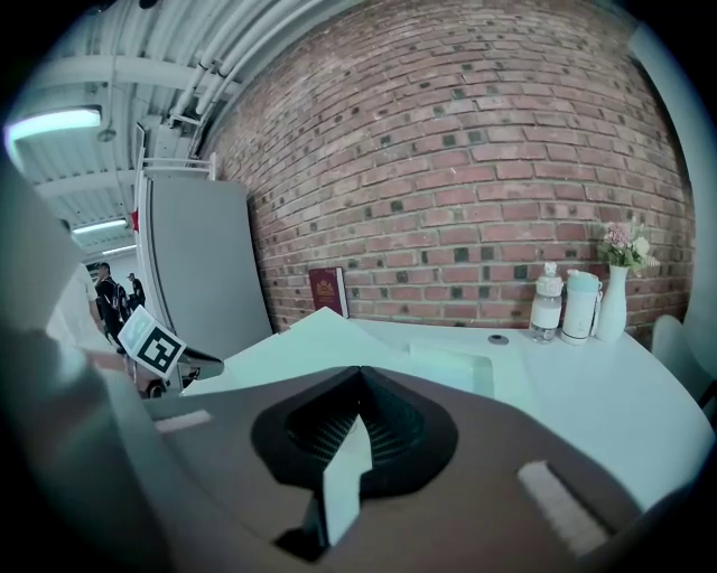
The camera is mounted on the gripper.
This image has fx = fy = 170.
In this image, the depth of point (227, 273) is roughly 71.1 cm.
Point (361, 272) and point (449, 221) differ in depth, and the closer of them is point (449, 221).
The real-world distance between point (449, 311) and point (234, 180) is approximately 149.2 cm.
